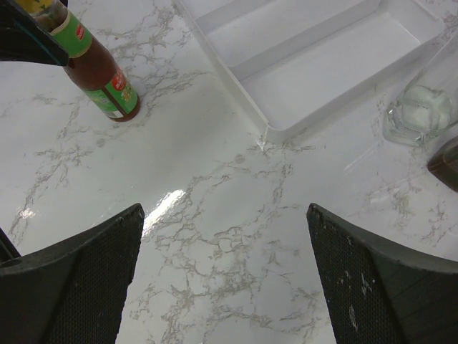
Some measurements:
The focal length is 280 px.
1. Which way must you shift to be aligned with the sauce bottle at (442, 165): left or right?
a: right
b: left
a: right
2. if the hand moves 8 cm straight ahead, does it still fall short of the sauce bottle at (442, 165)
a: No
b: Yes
b: Yes
